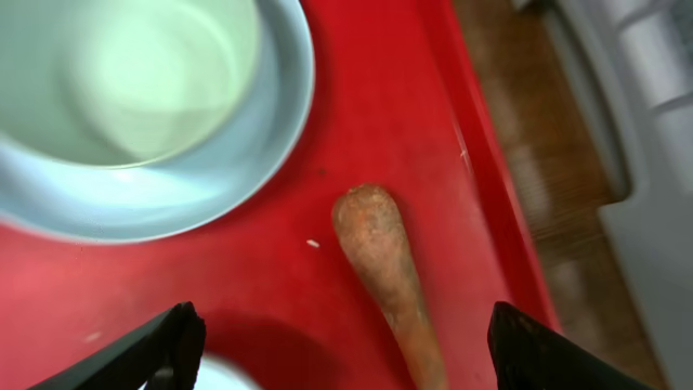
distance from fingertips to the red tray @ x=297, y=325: 0.106 m.
